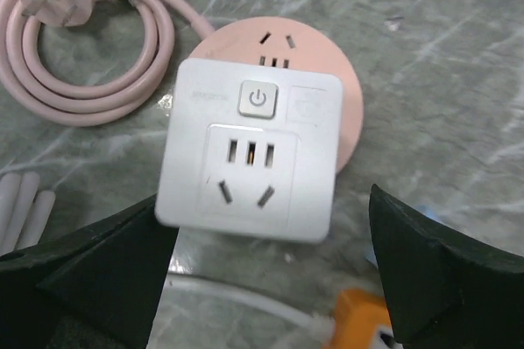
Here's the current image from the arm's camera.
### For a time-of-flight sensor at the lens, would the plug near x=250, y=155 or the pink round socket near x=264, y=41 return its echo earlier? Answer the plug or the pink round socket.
the plug

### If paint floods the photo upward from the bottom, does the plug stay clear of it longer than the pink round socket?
no

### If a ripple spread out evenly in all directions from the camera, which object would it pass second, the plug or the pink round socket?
the pink round socket

